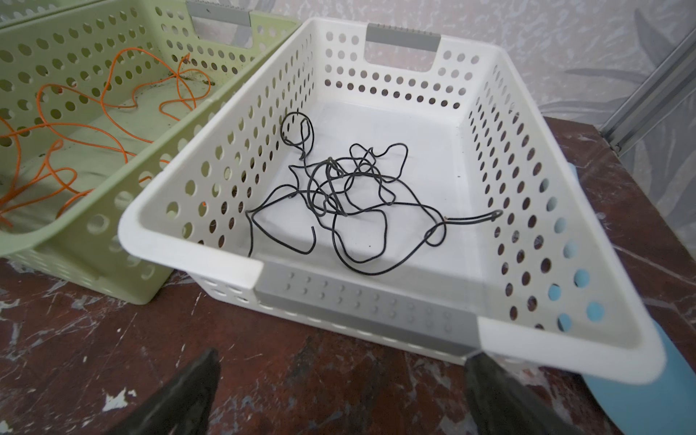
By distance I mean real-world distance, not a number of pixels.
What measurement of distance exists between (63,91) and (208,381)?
0.321 m

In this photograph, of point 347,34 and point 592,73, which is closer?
point 347,34

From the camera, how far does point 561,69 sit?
34.2 cm

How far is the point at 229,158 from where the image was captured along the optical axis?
6.14 inches

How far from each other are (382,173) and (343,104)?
0.124 meters

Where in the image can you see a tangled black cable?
(331,180)

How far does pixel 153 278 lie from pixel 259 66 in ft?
0.532

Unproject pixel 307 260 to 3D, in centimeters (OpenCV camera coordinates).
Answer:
(-2.4, 2.9, 18.4)

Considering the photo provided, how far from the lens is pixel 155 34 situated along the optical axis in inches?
12.17

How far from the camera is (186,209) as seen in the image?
0.128 metres

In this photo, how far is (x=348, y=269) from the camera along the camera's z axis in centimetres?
18.4

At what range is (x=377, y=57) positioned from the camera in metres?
0.285

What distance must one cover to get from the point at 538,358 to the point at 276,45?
258 mm

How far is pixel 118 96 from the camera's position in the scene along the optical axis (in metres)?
0.286

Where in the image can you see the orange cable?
(180, 75)

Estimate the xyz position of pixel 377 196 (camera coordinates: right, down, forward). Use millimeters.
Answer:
(36, -20, 229)

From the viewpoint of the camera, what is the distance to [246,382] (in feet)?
0.462

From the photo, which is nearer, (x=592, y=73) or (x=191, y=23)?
(x=191, y=23)

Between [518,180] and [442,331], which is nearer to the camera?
[442,331]
